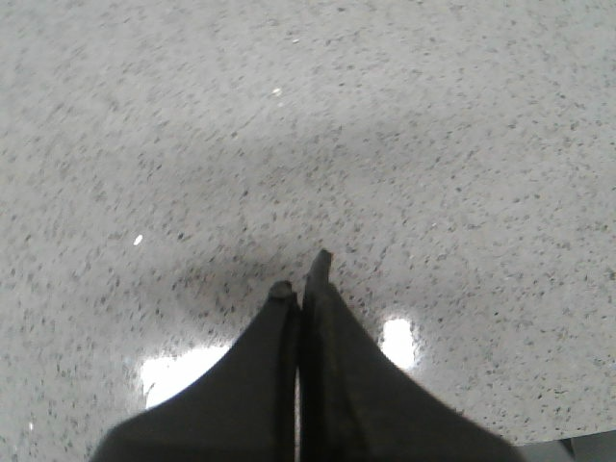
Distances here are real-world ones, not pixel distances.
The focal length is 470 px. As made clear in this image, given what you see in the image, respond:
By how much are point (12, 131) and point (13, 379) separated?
12.9cm

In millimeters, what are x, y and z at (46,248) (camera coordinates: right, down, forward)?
(-136, 20, 247)

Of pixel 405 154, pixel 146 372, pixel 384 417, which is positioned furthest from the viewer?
pixel 405 154

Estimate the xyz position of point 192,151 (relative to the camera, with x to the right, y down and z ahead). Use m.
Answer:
(-0.063, -0.032, 0.257)

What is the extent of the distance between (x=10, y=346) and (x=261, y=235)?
0.450 ft

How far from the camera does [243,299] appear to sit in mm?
246

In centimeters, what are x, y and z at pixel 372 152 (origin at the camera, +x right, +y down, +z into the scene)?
(3.5, -3.1, 26.0)

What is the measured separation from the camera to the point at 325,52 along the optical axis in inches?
10.53

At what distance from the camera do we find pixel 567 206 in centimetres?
25.7

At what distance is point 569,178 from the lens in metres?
0.260

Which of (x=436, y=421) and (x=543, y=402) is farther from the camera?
(x=543, y=402)

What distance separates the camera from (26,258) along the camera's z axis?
0.246 m

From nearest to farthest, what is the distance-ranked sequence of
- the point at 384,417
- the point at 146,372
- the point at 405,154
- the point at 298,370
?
the point at 384,417, the point at 298,370, the point at 146,372, the point at 405,154

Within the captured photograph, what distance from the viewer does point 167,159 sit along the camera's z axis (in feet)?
0.840

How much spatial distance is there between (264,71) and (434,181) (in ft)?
0.369

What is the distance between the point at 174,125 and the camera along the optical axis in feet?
0.850

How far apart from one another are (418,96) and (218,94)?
0.364 ft

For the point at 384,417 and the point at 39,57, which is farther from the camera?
the point at 39,57

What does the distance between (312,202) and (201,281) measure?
7.2 centimetres

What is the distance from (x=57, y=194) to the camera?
0.252 metres

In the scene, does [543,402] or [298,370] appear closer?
[298,370]

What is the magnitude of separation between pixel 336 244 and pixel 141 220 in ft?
0.342

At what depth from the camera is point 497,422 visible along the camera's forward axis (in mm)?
240
